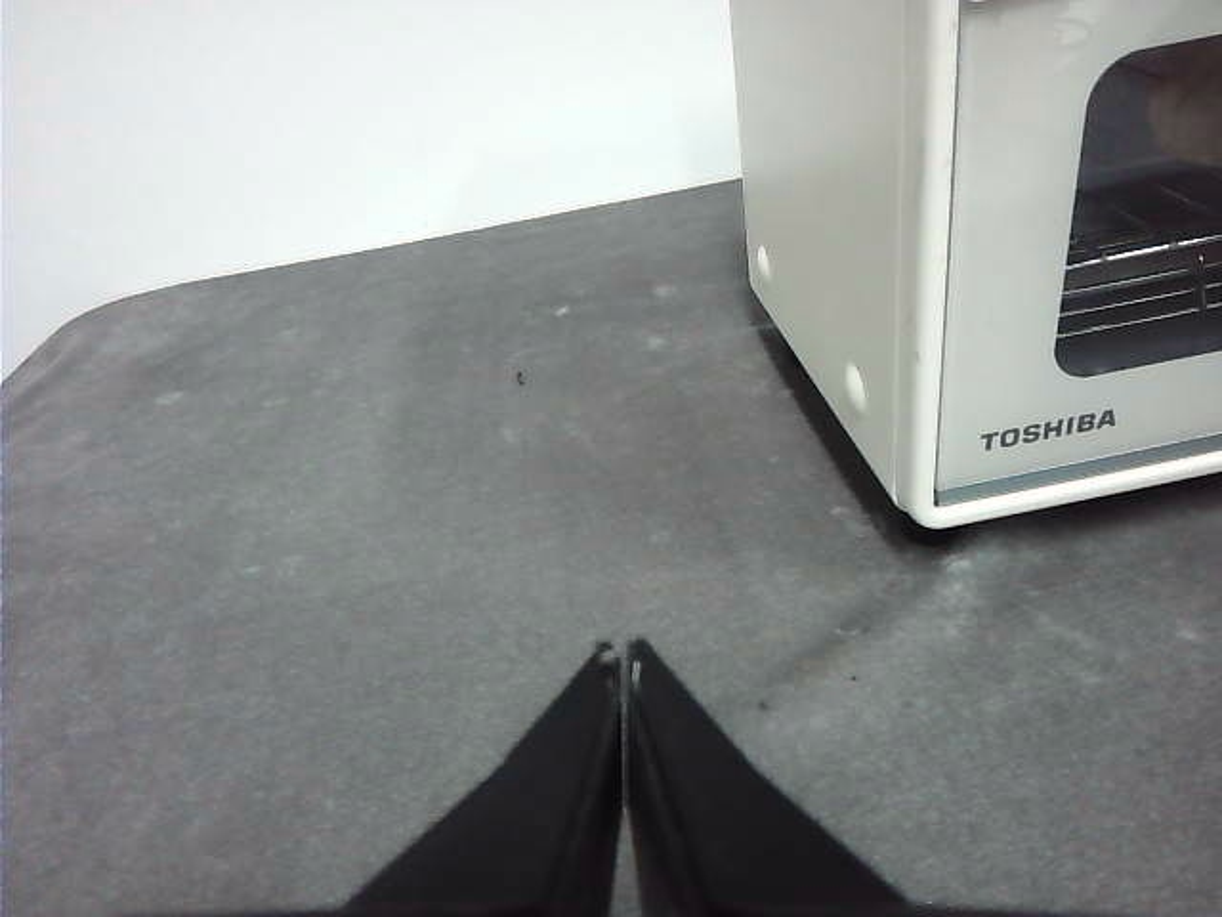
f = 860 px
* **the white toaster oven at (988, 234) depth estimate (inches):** 8.8
